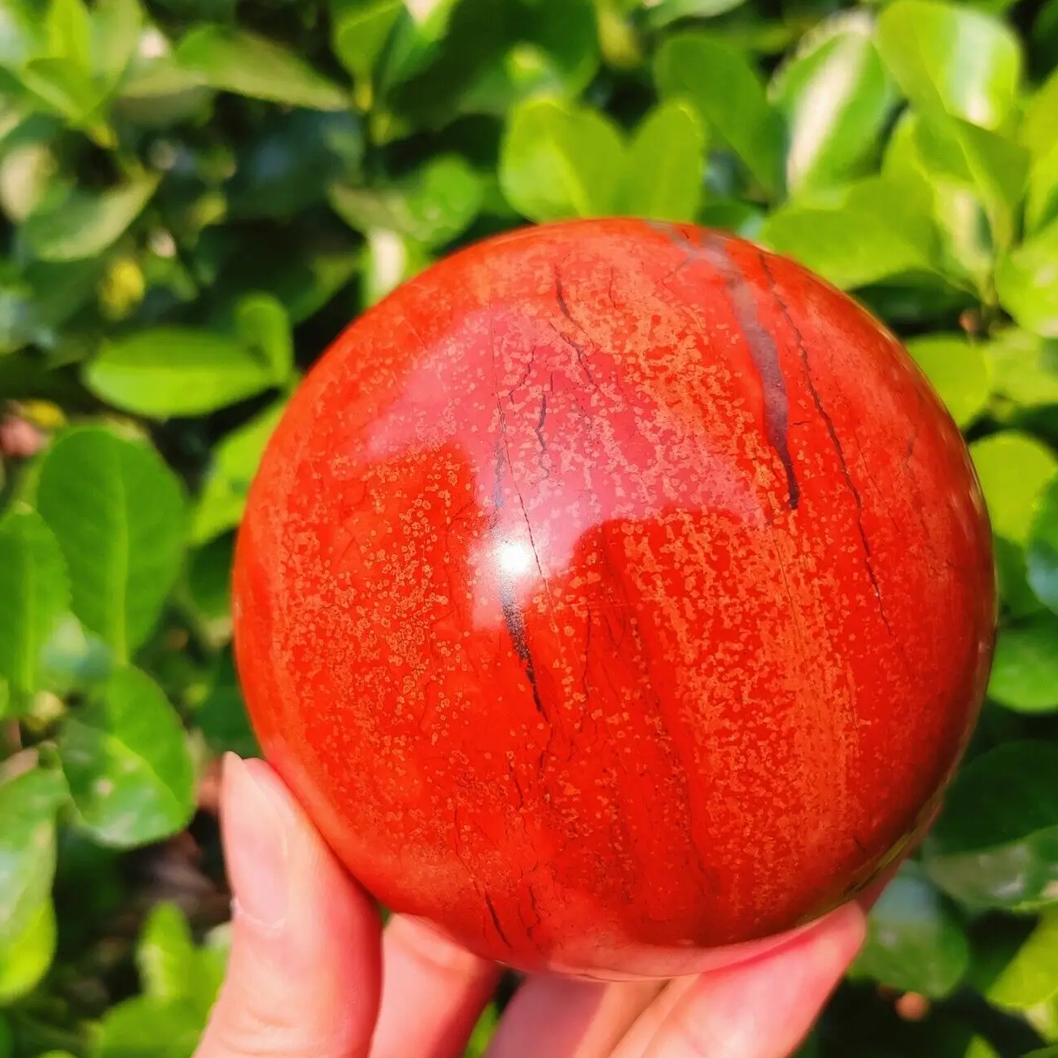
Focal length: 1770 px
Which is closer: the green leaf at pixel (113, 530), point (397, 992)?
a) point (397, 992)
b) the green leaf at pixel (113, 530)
b
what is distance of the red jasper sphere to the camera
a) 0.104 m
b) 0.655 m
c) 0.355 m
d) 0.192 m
d
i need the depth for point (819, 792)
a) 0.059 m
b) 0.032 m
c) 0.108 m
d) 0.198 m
d
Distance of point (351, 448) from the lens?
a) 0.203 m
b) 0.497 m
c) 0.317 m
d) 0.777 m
a
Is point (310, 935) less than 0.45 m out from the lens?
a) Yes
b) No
a
